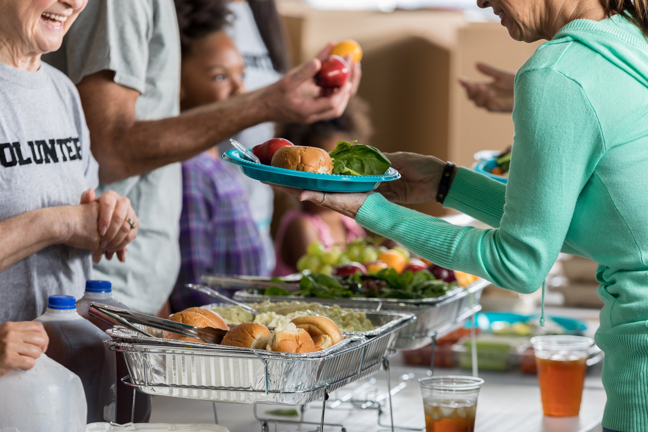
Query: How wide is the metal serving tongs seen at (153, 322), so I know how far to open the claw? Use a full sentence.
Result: To fit around the metal serving tongs seen at (153, 322), the fingers should spread 0.03 m.
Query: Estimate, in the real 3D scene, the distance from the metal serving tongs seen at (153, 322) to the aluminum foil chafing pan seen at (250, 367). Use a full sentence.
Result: The metal serving tongs seen at (153, 322) and the aluminum foil chafing pan seen at (250, 367) sit about 0.17 m from each other.
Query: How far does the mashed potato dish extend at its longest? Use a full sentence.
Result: Tip to tip, the mashed potato dish measures about 0.30 m.
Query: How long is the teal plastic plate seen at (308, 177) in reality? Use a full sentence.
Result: At its longest, the teal plastic plate seen at (308, 177) measures roughly 0.28 m.
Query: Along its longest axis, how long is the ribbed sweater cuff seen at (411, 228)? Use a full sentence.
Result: In the real world, the longest dimension of the ribbed sweater cuff seen at (411, 228) is about 0.16 m.
